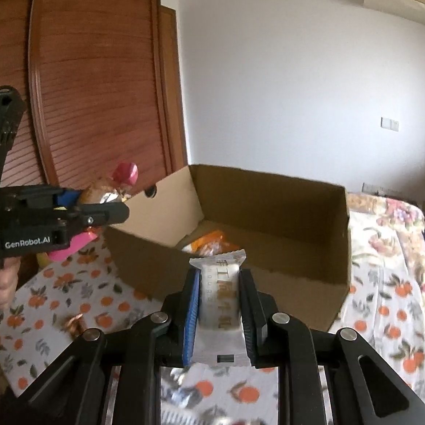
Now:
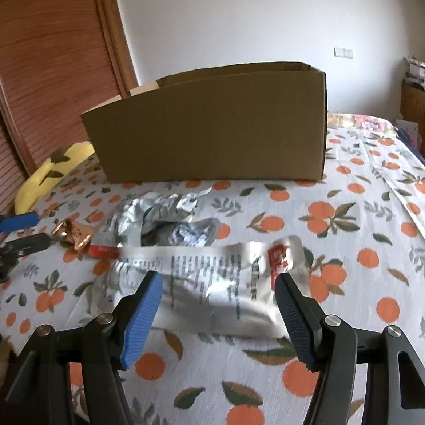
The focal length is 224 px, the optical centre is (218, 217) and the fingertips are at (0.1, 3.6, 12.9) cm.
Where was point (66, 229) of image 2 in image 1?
[76, 326]
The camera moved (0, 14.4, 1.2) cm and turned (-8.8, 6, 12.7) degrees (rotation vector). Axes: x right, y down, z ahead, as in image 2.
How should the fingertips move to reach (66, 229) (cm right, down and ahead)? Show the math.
Same point in image 1: (76, 326)
Lens distortion: too large to triangulate
Depth by eye ≈ 22.6 cm
Right of the camera ≈ -18.4 cm
Down from the camera ≈ 1.4 cm
Offset = (right, down, depth) - fingertips = (-18.4, 1.4, 22.6) - (0.1, 3.6, 12.9) = (-18.5, -2.2, 9.7) cm
Would closing now pinch that exact spot? no
